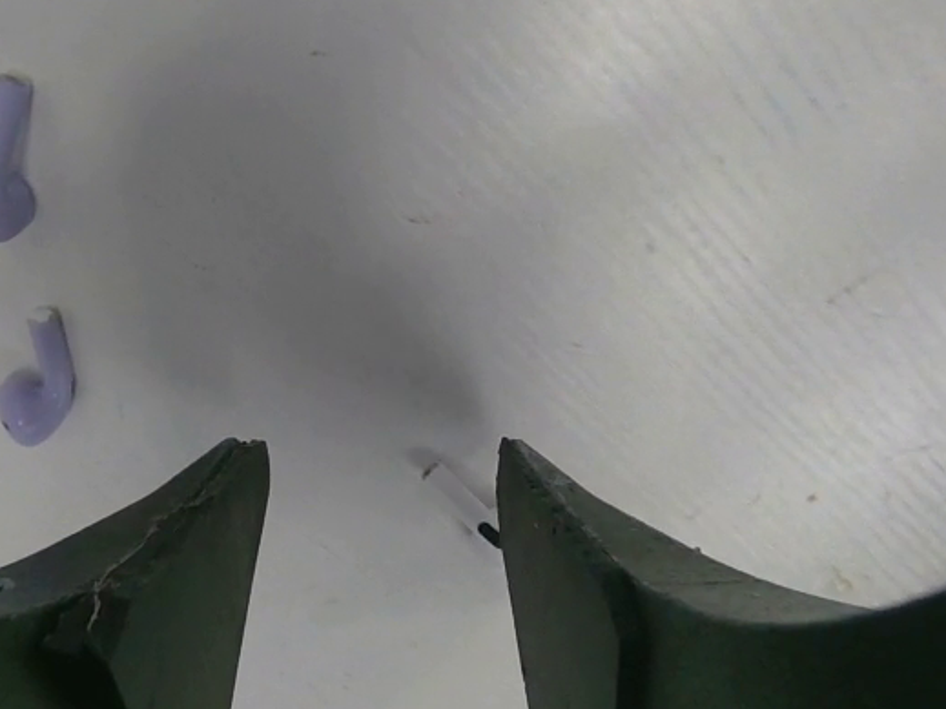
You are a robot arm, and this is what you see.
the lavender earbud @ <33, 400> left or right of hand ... left
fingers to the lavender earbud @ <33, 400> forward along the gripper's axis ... 15 millimetres
